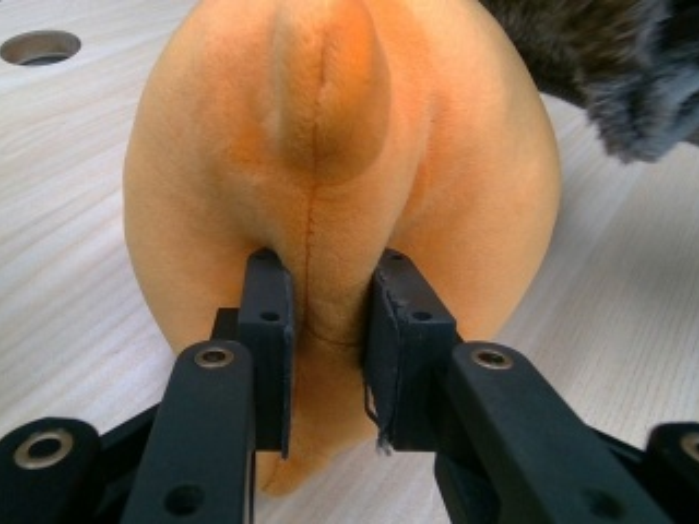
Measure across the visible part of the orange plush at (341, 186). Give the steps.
Real size ≈ 9.9 cm
Opposite edges: (152, 306), (525, 71)
Apparent size = √((525 − 152)² + (306 − 71)²) = 441 px
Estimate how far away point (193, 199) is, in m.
0.093
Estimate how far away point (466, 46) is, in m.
0.088
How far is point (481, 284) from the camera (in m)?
0.103
